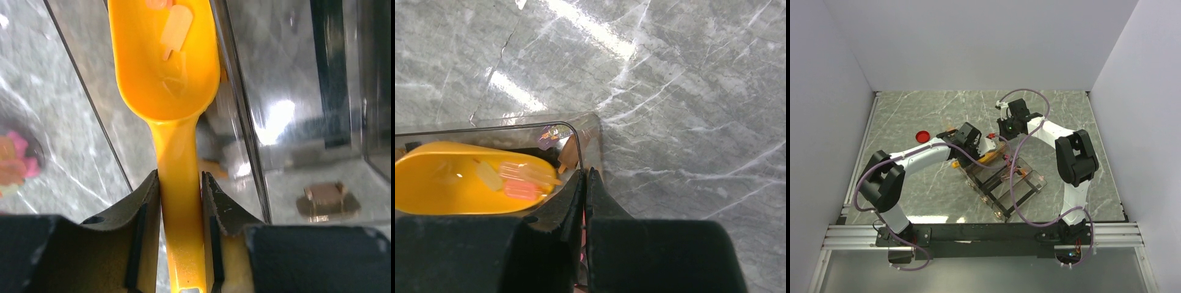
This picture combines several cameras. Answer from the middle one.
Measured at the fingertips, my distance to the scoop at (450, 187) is 121 mm.
